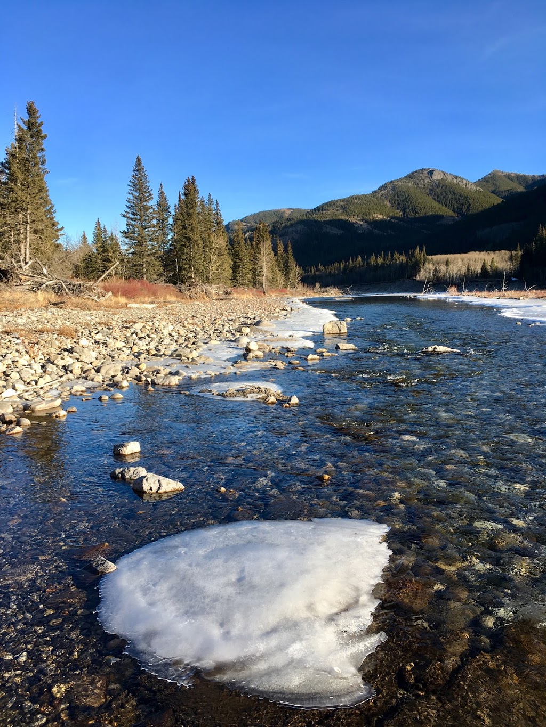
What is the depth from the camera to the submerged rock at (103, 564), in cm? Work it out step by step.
Edge pixels: (92, 560), (112, 572)
True size parallel to the image plane: about 18.2 cm
Apparent size = sqrt((112 - 92)^2 + (572 - 560)^2) = 23 px
Focal length: about 410 px
Depth = focal length * true size / apparent size = 410 * 18.2 / 23 = 324.4 cm
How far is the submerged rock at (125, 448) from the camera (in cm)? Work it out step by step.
Edge pixels: (112, 452), (140, 446)
True size parallel to the image plane: about 38.2 cm
Apparent size = sqrt((140 - 112)^2 + (452 - 446)^2) = 29 px
Depth = focal length * true size / apparent size = 410 * 38.2 / 29 = 540.1 cm
